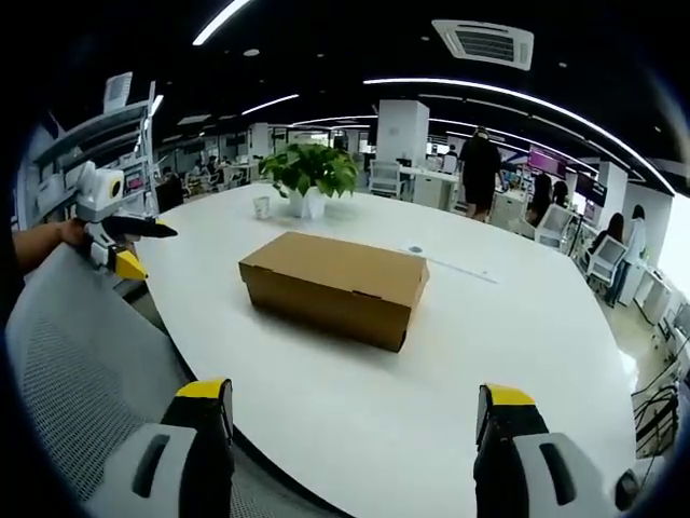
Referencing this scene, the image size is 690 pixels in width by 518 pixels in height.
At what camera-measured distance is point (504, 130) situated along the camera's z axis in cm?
426.7

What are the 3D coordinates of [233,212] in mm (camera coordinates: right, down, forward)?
(-597, -323, 982)

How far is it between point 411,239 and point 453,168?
5.304 meters

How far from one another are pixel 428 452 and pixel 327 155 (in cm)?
85.2

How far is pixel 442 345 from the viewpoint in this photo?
0.340m

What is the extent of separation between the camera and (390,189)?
3258 mm

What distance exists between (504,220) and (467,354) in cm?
303.8

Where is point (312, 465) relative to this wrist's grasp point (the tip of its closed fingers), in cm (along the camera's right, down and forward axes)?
(-5.7, 14.8, 5.4)

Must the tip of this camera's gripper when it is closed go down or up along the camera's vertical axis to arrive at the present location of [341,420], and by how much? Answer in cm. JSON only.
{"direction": "down", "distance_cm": 11.6}

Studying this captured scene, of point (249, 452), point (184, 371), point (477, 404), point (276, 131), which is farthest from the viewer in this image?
point (276, 131)

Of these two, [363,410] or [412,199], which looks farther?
[412,199]

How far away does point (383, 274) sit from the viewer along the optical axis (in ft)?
1.125

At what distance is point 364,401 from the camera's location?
0.258 m

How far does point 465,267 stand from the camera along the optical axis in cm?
57.5

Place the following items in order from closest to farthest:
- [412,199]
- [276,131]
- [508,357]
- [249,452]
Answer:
[249,452]
[508,357]
[412,199]
[276,131]

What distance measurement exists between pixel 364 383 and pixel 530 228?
2.737 m

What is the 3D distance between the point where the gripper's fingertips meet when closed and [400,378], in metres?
0.191

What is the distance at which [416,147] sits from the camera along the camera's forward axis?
482.6cm

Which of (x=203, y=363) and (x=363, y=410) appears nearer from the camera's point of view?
(x=363, y=410)

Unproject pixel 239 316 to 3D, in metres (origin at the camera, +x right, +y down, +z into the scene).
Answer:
(-0.210, 0.072, 0.377)

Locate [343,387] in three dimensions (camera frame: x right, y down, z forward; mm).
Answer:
(-14, 146, 275)

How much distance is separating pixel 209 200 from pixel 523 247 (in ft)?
6.040

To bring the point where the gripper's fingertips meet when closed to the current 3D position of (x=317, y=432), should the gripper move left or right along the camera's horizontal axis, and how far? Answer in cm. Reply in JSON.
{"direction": "left", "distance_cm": 5.4}

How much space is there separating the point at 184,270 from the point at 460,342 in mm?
684

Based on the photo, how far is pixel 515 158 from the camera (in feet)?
14.931

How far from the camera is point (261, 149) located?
558.5 cm

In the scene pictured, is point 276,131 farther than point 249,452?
Yes
